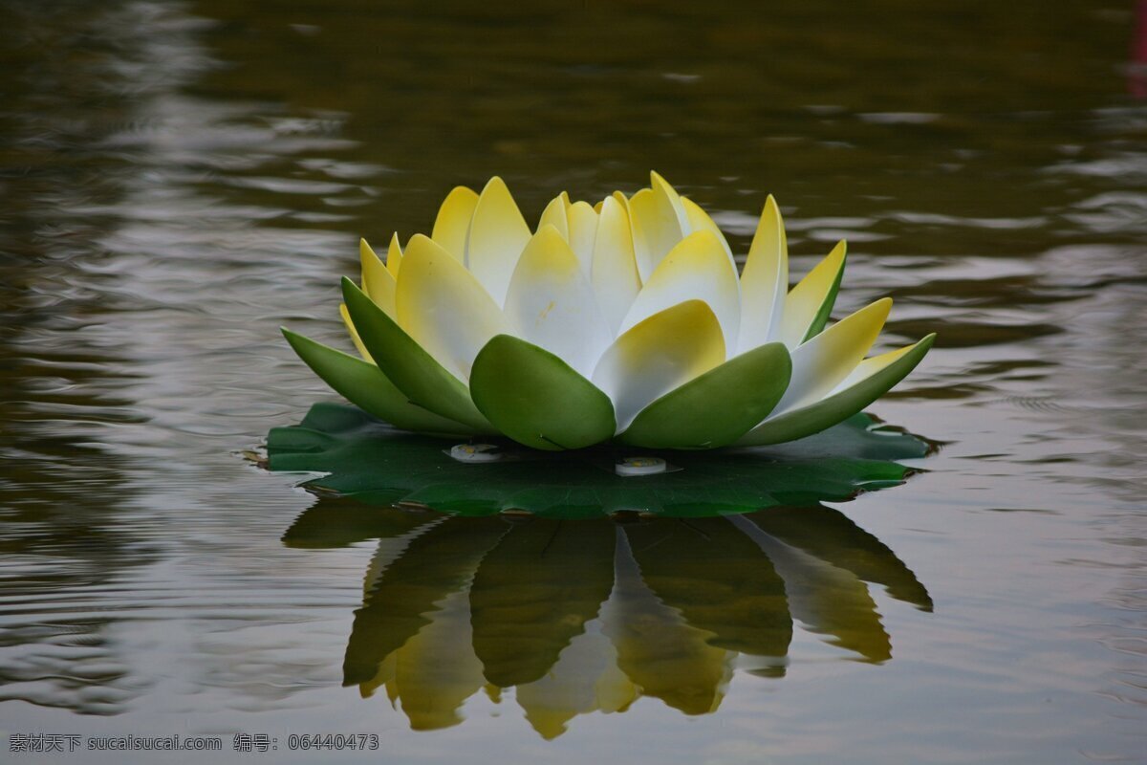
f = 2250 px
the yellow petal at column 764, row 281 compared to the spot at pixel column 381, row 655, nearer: The spot at pixel column 381, row 655
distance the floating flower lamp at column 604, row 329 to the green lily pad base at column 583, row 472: 0.14 meters
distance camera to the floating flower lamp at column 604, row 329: 2.02 meters
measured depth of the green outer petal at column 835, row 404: 2.07 meters
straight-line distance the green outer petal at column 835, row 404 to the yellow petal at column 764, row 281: 0.14 meters
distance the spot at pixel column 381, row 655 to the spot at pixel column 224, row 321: 1.07 meters
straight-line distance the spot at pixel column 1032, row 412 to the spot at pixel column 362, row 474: 0.73 meters
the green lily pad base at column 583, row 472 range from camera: 2.07 meters
